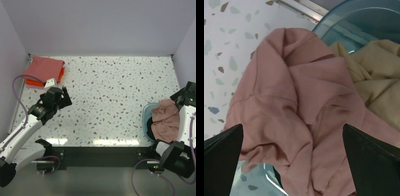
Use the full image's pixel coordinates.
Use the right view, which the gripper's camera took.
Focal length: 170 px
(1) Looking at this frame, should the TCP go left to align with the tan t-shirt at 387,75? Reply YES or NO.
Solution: NO
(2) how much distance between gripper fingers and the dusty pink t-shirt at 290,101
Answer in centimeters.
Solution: 2.9 centimeters
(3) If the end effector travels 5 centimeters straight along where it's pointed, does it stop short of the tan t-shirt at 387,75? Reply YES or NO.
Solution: YES
